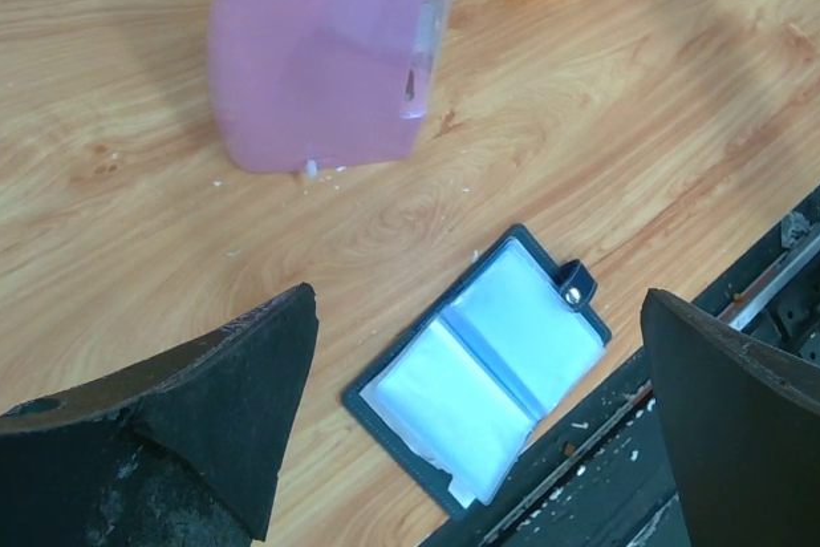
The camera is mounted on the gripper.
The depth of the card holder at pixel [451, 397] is 33.6 cm.
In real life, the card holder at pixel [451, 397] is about 16.4 cm long.
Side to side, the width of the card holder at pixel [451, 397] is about 9.8 cm.
